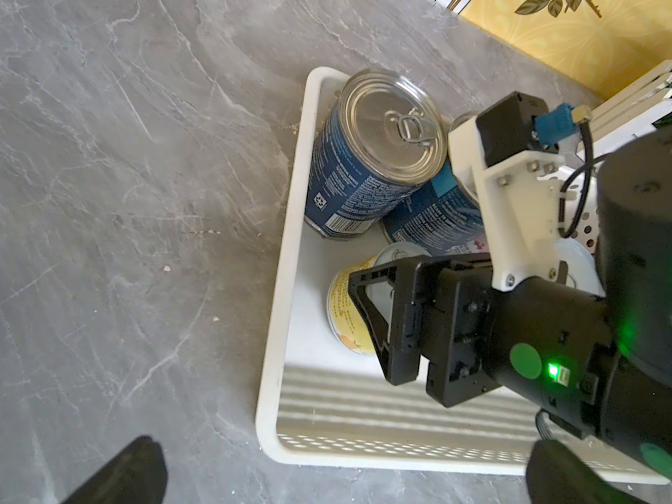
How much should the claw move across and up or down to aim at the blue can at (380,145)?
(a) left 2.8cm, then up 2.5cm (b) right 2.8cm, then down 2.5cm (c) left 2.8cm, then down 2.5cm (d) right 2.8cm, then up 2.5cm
(d) right 2.8cm, then up 2.5cm
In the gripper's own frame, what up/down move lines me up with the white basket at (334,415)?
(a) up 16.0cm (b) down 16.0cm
(b) down 16.0cm
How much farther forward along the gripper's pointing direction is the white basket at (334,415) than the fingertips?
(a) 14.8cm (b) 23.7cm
(a) 14.8cm
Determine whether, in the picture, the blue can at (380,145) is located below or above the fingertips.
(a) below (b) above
(b) above
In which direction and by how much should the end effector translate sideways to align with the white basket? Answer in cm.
left 0.3cm
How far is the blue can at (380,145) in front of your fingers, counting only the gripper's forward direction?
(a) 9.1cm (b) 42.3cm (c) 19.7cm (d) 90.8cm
(c) 19.7cm
